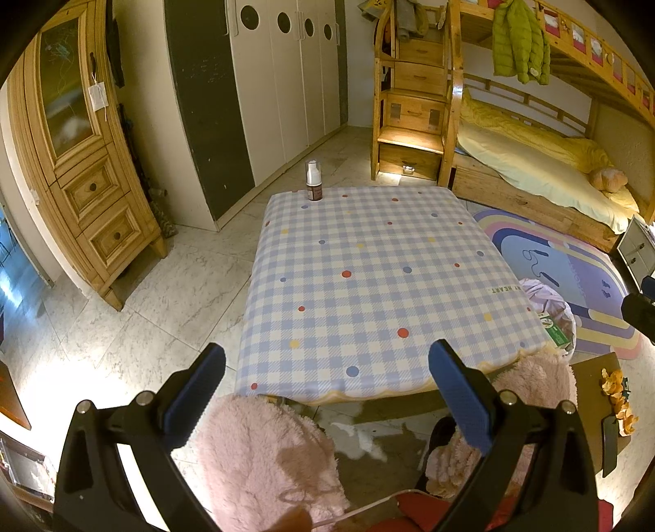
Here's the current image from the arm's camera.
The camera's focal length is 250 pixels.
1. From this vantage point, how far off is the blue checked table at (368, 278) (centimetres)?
The camera is 38.2 cm from the blue checked table at (368, 278).
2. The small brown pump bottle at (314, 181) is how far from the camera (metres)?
I'd estimate 0.512 m.
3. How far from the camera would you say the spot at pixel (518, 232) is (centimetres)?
Roughly 112.3 cm from the viewpoint.
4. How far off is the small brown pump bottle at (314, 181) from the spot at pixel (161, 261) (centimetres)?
approx 102.4 cm
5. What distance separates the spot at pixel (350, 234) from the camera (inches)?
About 18.0 in.
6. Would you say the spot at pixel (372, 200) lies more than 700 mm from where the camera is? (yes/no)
no
